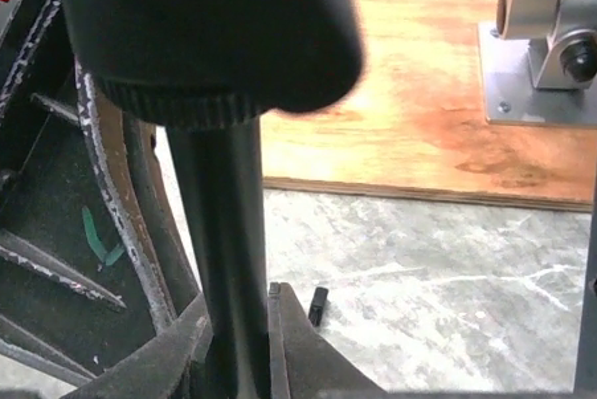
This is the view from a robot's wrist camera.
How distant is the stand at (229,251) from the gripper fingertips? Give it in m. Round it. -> 0.07
